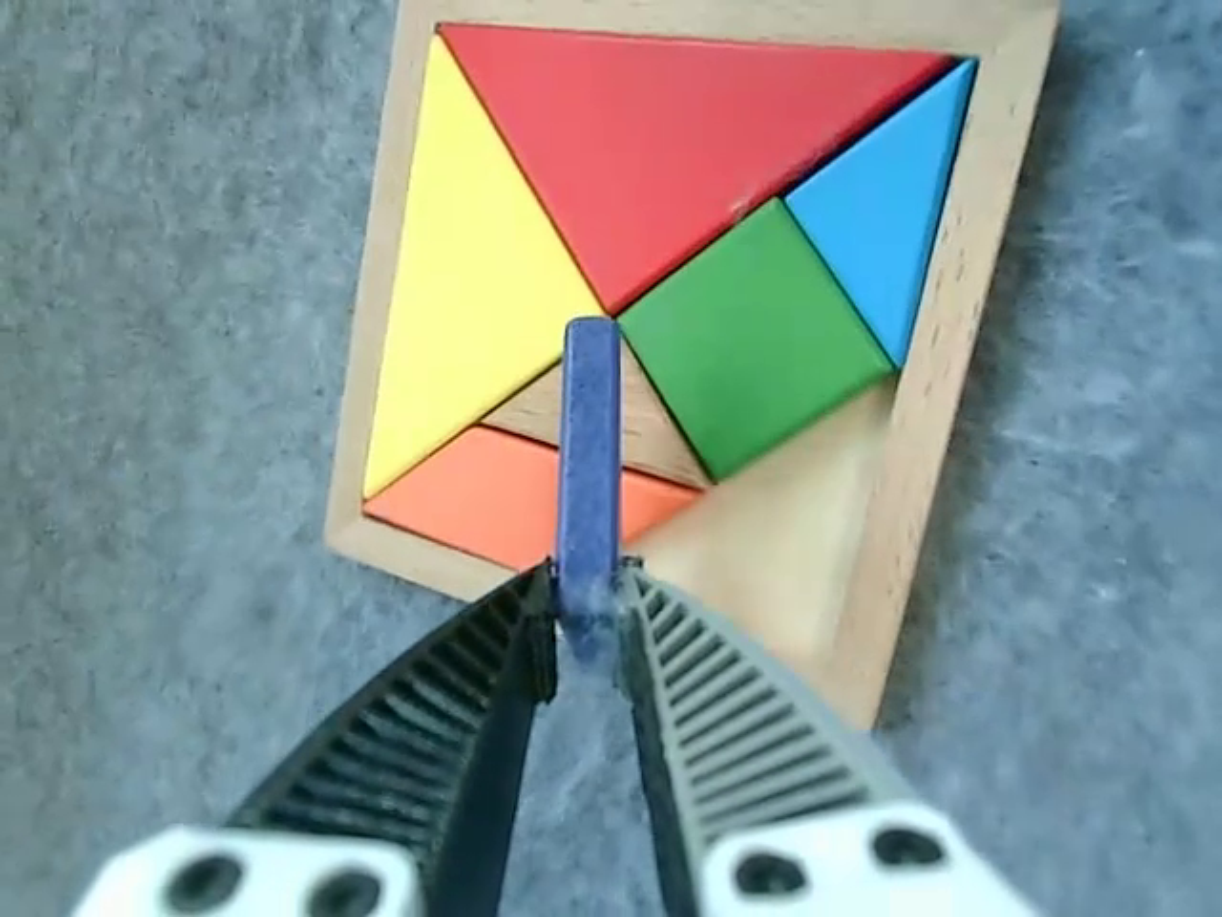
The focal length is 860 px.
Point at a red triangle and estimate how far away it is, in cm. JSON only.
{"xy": [646, 142], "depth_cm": 15.3}
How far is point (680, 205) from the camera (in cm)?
15.1
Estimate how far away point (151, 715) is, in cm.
22.8
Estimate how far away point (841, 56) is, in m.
0.14
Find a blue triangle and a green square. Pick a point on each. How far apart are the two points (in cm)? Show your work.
Blue triangle: pixel (867, 209), depth ≈ 13.9 cm
Green square: pixel (749, 339), depth ≈ 14.7 cm
Difference in the image plane ≈ 2.6 cm
Depth difference = 14.7 - 13.9 = 0.8 cm
Total distance = √(difference in the image plane² + depth difference²) = √(2.6² + 0.8²) = 2.7 cm
